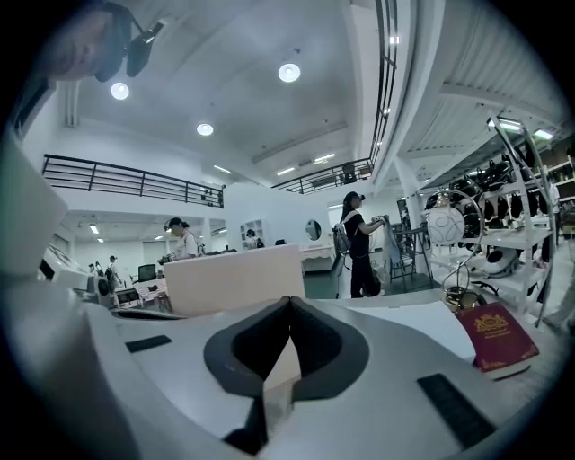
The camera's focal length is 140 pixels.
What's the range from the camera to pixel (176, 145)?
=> 3.77 metres.
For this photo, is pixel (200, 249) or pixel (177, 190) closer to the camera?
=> Pixel (200, 249).
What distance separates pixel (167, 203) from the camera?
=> 3.25 metres.
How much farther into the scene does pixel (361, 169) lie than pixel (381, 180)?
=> 1.21 metres.
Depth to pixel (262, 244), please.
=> 4.15 metres.
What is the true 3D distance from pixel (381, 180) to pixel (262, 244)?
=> 4.18 metres.
